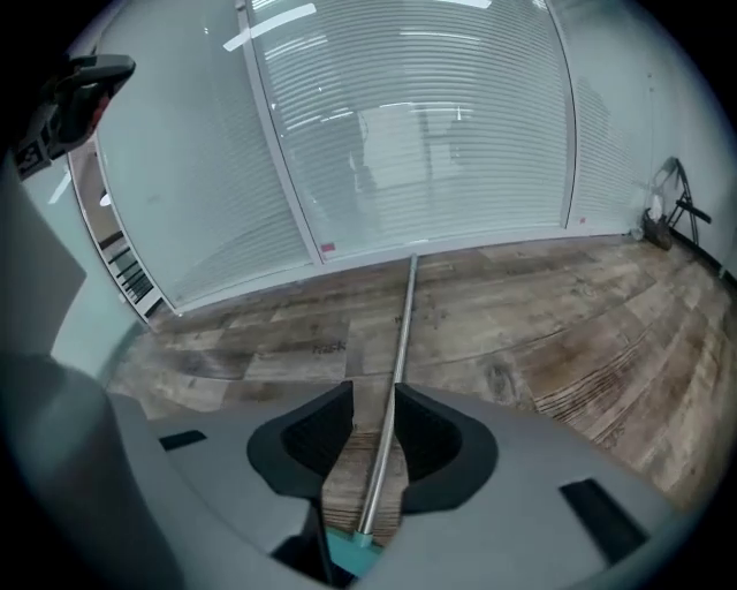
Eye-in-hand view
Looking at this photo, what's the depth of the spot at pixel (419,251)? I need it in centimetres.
It's roughly 55.5 centimetres from the lens.

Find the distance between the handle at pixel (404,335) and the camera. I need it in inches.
Around 12.5 inches.

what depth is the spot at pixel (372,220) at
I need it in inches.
I'd say 20.5 inches.

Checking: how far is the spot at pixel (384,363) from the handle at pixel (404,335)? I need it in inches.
That's roughly 2.6 inches.

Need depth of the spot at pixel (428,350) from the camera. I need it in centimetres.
That's 28.7 centimetres.

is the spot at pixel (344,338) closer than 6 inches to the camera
no

